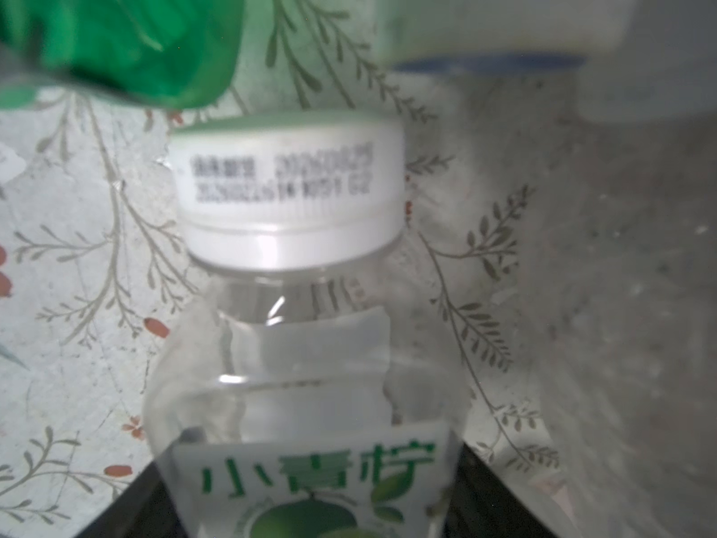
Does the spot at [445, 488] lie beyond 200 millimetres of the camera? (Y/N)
N
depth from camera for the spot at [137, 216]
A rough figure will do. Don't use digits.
seventy-two millimetres
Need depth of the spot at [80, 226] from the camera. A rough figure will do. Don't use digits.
seventy millimetres
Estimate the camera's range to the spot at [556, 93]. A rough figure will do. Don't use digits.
eighty millimetres
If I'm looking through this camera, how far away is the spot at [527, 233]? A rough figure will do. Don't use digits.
ninety-six millimetres
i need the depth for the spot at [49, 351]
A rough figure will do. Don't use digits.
eighty-three millimetres
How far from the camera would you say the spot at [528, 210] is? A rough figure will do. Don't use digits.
ninety-two millimetres
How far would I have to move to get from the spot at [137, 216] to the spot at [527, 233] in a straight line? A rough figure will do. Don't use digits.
one hundred nine millimetres
